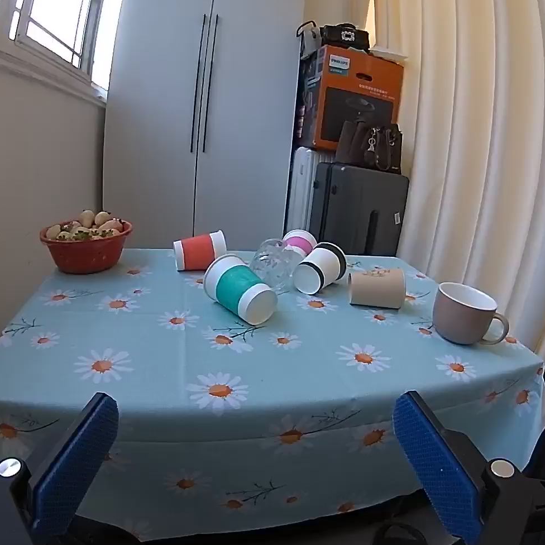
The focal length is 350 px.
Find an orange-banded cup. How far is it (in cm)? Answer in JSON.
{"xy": [199, 249], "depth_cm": 61.5}
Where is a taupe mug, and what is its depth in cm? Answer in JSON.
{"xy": [466, 314], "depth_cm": 42.6}
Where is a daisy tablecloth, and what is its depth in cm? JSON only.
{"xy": [145, 340], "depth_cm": 40.5}
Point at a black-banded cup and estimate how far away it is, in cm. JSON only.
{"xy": [319, 268], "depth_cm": 56.8}
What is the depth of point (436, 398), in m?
0.36
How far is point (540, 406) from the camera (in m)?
0.40
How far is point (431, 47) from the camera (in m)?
1.08
